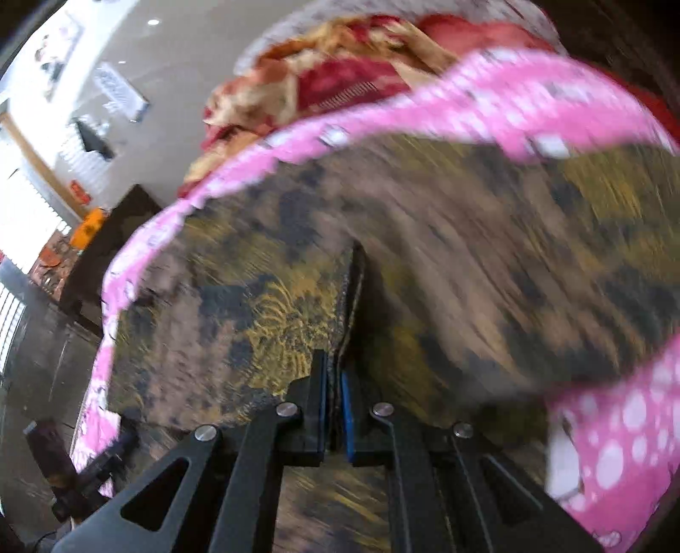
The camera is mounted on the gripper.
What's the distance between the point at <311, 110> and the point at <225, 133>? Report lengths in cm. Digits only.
21.0
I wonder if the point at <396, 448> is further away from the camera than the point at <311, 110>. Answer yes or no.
No
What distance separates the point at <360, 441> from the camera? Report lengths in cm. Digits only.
6.8
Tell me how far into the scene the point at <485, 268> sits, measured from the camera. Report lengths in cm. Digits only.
10.8
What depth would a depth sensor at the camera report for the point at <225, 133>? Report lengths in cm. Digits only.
49.5
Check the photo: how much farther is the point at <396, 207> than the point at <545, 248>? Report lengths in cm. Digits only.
4.7
